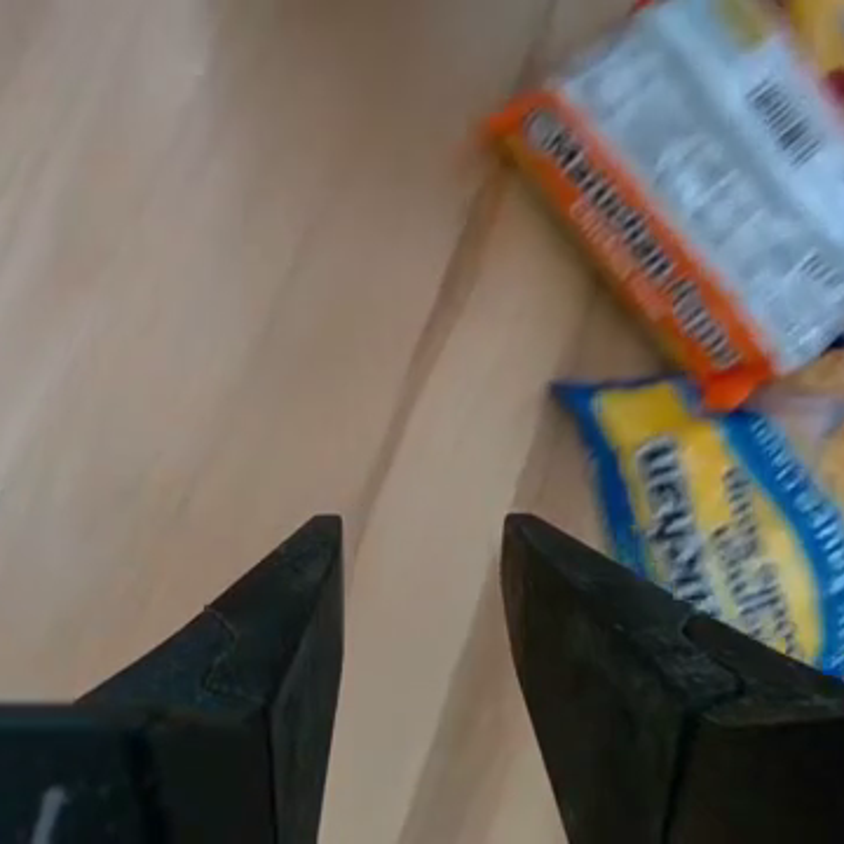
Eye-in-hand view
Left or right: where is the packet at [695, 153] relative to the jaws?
right
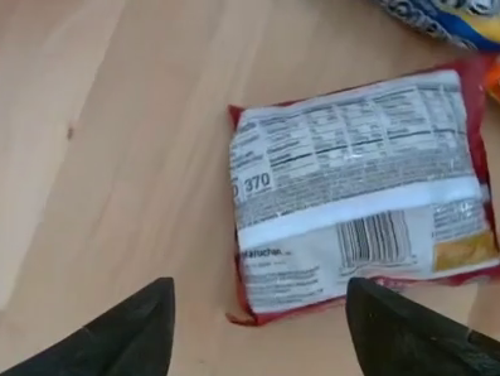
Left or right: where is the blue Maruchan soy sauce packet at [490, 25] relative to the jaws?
right
